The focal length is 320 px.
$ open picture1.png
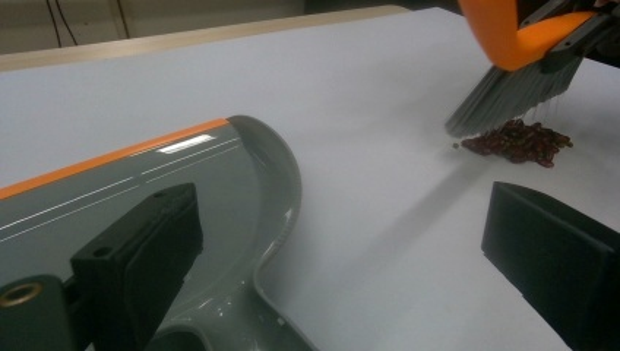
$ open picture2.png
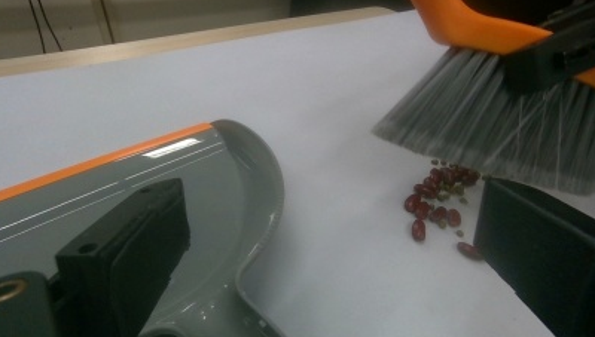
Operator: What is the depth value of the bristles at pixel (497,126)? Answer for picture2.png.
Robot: 169 millimeters.
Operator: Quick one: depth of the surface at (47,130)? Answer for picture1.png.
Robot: 228 millimeters.
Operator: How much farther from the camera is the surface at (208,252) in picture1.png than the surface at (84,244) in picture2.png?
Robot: 111 millimeters.
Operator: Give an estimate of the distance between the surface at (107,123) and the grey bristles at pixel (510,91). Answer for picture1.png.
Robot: 303 millimeters.
